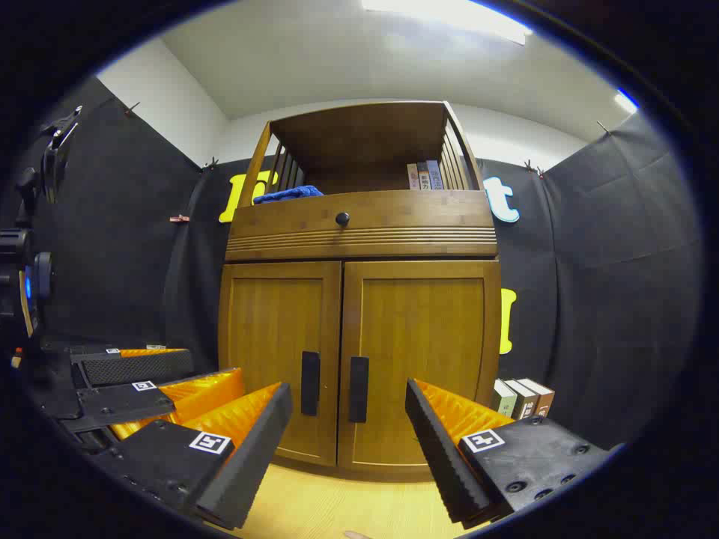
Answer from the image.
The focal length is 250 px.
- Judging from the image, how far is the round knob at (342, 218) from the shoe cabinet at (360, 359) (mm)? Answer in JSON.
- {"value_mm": 296}
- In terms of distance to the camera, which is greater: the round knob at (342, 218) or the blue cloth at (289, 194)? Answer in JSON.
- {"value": "blue cloth"}
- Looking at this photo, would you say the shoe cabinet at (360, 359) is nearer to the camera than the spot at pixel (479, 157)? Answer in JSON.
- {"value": true}
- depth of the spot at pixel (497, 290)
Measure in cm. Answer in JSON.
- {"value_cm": 38.4}
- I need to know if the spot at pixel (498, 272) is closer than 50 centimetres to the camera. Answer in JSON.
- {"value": true}
